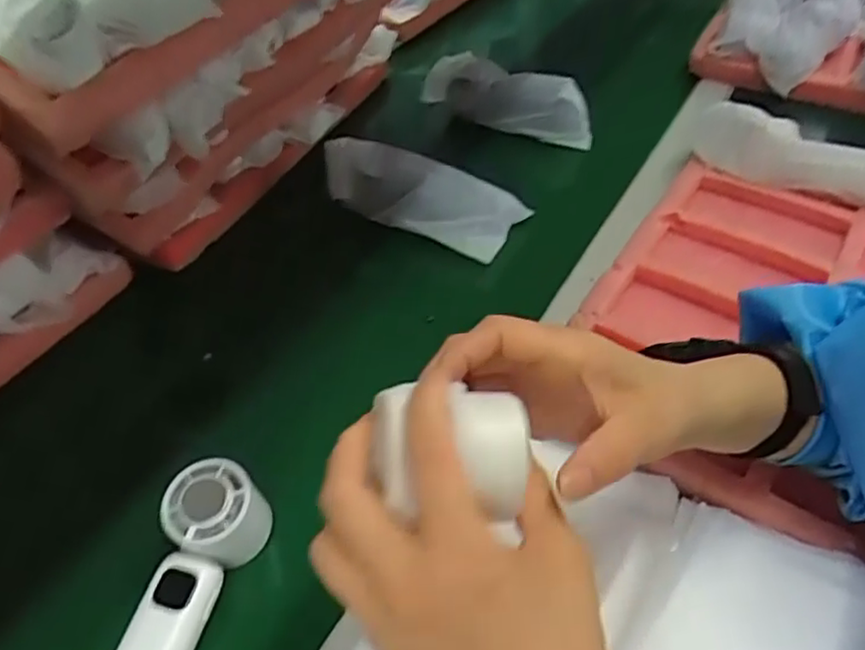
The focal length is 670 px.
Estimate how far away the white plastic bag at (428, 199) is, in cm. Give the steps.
Edges: (324, 143), (523, 221)
True size ~ 20.7 cm
Size in pixels = sqrt((523 - 324)**2 + (221 - 143)**2) = 214 px
Depth = focal length * true size / size in pixels = 670 * 20.7 / 214 = 64.8 cm
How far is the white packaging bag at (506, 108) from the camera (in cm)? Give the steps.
Edges: (425, 78), (590, 121)
True size ~ 20.1 cm
Size in pixels = sqrt((590 - 425)**2 + (121 - 78)**2) = 171 px
Depth = focal length * true size / size in pixels = 670 * 20.1 / 171 = 78.8 cm
